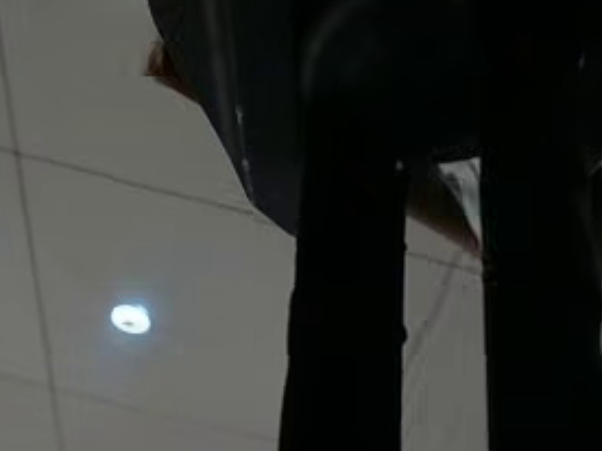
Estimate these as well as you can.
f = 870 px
<question>Looking at this photo, what's the depth of point [297, 160]?</question>
<answer>7.7 centimetres</answer>
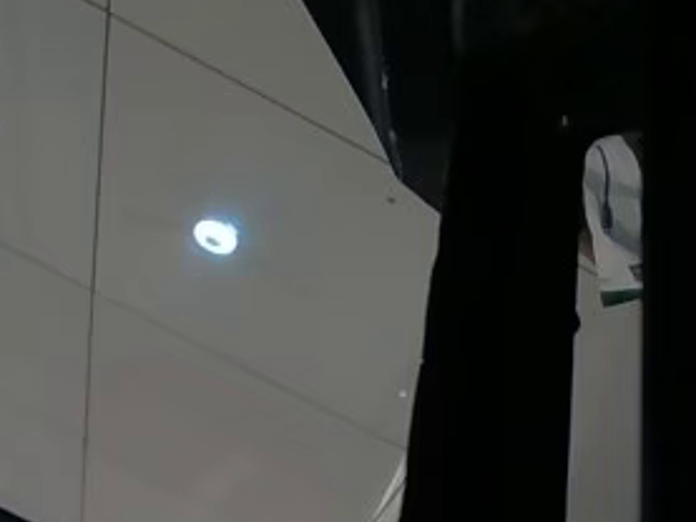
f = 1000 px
<question>Looking at this photo, what's the depth of point [400, 46]?</question>
<answer>7.1 centimetres</answer>
